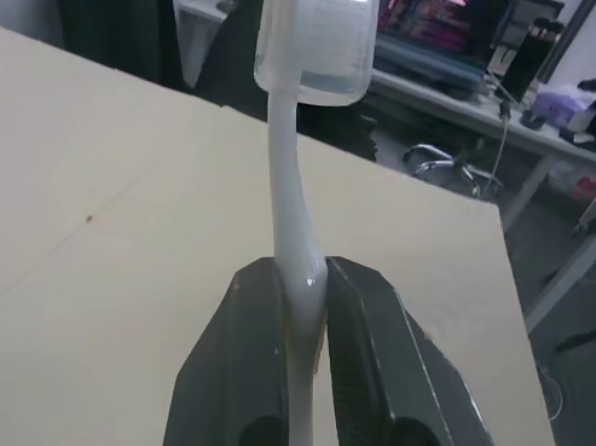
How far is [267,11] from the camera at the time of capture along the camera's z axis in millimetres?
115

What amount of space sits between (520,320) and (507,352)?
0.058 m

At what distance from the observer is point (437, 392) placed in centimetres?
6.2

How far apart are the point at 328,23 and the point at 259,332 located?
0.250ft

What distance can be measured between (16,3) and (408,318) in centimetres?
99.2

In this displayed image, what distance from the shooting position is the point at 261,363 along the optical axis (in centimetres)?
6.2

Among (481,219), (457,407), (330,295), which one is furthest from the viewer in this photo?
(481,219)

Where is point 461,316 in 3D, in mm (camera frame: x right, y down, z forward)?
(151, 87, 448)

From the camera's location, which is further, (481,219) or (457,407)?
(481,219)

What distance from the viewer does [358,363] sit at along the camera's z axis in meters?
0.067

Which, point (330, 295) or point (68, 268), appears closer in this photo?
point (330, 295)

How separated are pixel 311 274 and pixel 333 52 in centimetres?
5.3

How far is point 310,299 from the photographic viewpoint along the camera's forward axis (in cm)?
8.9

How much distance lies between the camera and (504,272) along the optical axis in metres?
0.538

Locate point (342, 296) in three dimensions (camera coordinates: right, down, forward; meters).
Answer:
(0.007, 0.012, 0.080)

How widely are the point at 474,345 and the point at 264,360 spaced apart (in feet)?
1.315

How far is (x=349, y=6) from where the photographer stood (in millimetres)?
113

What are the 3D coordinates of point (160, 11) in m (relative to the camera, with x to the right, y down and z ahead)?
(-0.299, -0.459, 1.031)

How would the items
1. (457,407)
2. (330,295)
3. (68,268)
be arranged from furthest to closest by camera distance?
(68,268), (330,295), (457,407)

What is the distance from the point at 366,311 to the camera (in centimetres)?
7.2

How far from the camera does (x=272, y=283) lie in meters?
0.080

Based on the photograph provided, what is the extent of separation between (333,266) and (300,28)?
56 mm
